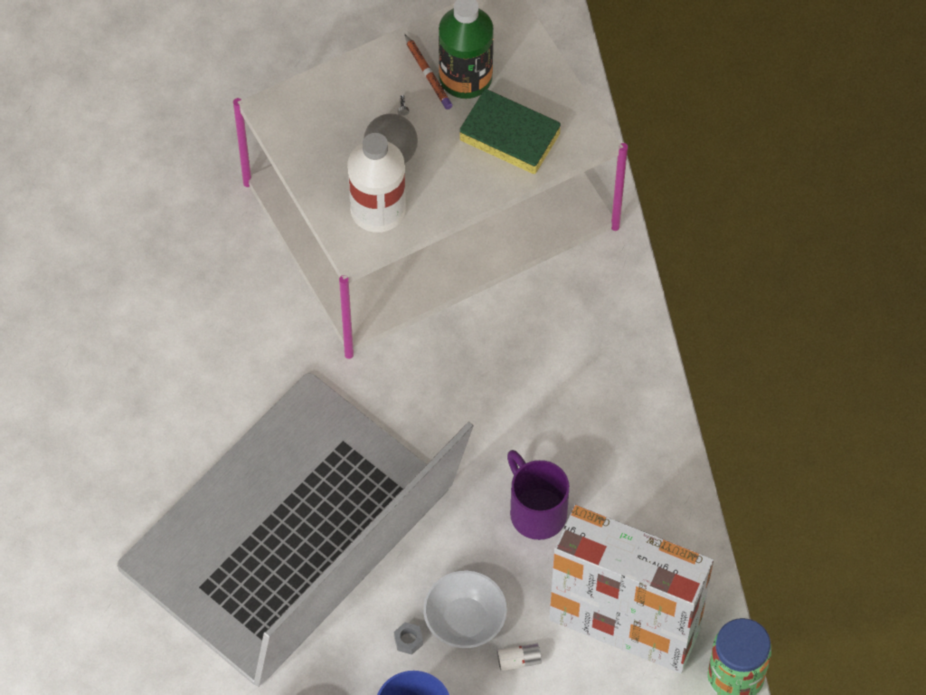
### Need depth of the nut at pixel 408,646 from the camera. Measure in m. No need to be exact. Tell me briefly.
The range from the camera to the nut at pixel 408,646 is 3.6 meters.

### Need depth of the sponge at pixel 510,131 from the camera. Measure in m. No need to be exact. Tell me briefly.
The range from the camera to the sponge at pixel 510,131 is 3.7 meters.

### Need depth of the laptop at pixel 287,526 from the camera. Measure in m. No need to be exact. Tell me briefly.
The range from the camera to the laptop at pixel 287,526 is 3.7 meters.

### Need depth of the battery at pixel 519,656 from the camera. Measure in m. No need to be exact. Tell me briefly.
The range from the camera to the battery at pixel 519,656 is 3.6 meters.

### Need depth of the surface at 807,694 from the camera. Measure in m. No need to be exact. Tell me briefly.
The range from the camera to the surface at 807,694 is 4.5 meters.

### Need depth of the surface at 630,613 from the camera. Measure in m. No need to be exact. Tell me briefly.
The range from the camera to the surface at 630,613 is 3.5 meters.

